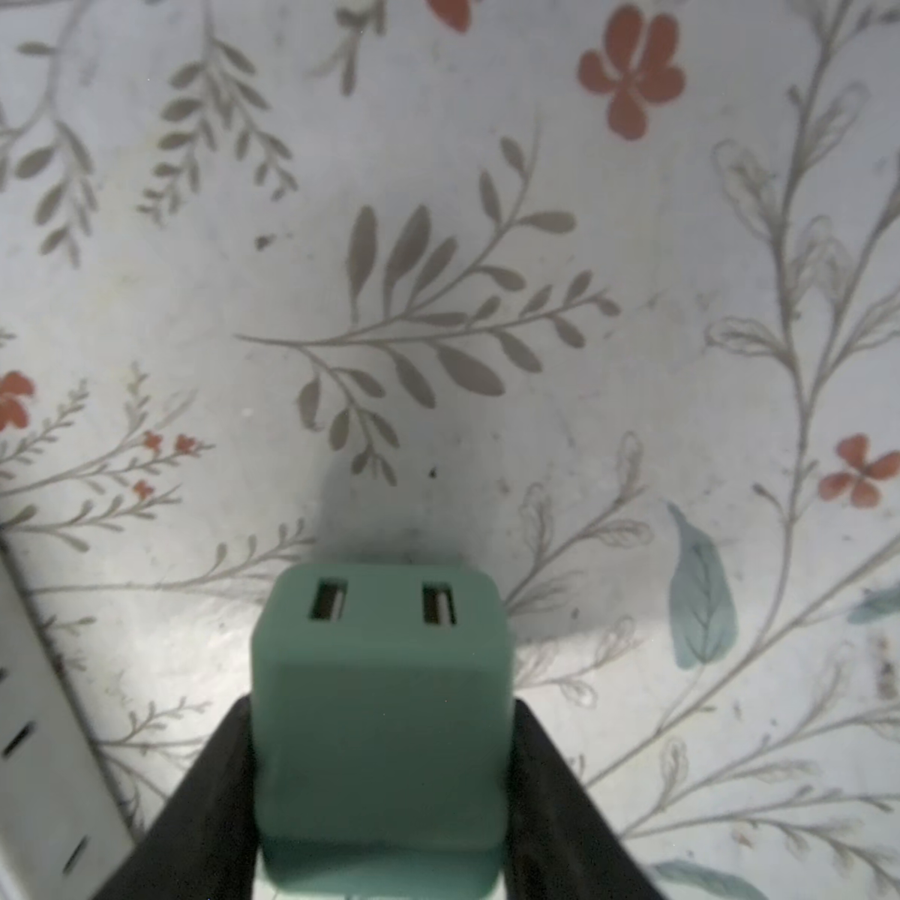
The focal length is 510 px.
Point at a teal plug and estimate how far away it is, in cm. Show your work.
Position in the image: (382, 651)
Endpoints: (252, 730), (511, 733)
Size in pixels = √((511 − 252)² + (733 − 730)²) = 259 px
True size ≈ 3.9 cm
Depth = focal length × true size ÷ size in pixels = 510 × 3.9 ÷ 259 = 7.7 cm
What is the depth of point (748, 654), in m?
0.10
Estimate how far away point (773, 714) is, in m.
0.11
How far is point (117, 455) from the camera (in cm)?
10.3
